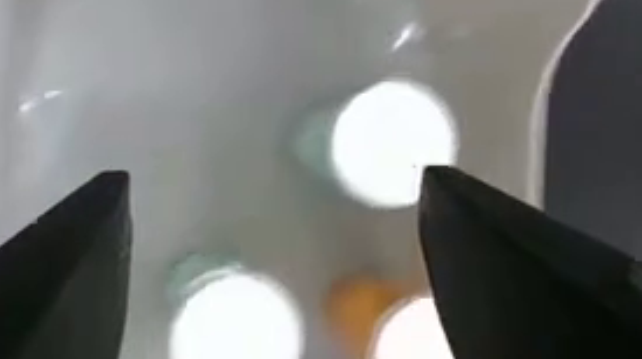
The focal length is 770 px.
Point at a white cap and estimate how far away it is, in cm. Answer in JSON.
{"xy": [393, 138], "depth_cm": 16.2}
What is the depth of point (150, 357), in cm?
20.9
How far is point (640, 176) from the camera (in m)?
0.237
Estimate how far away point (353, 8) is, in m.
0.228
